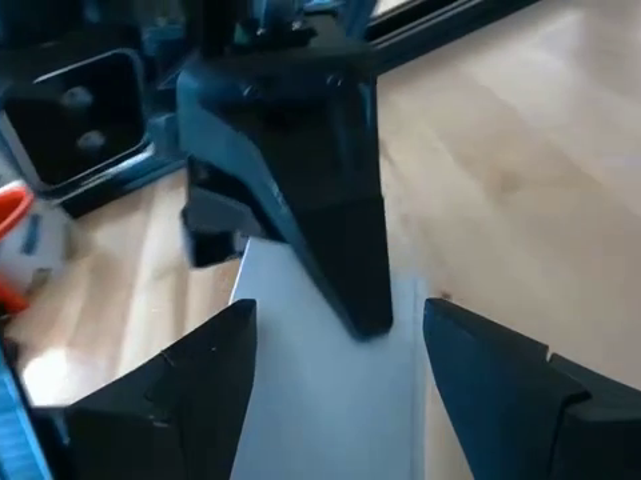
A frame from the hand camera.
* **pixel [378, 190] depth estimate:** 11.9 cm
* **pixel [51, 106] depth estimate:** 12.3 cm
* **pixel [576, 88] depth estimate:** 24.9 cm
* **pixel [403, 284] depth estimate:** 11.9 cm
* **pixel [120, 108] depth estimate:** 14.0 cm
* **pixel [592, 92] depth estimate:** 24.1 cm
